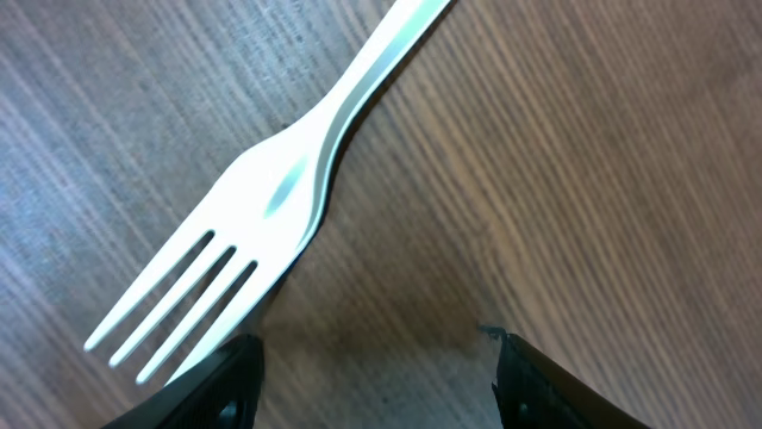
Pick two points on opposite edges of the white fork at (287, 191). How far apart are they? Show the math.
Physical size ≈ 2.5 cm
Edge pixels: (242, 154), (320, 219)
Size in the image = √((320 − 242)² + (219 − 154)²) = 102 px
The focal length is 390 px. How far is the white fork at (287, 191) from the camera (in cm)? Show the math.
Depth = focal length × physical size ÷ size in the image = 390 × 2.5 ÷ 102 = 9.6 cm
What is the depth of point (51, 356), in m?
0.094
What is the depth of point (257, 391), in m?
0.095
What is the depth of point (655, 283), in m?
0.112
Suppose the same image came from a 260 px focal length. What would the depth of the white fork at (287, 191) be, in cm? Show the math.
Depth = focal length × physical size ÷ size in the image = 260 × 2.5 ÷ 102 = 6.4 cm
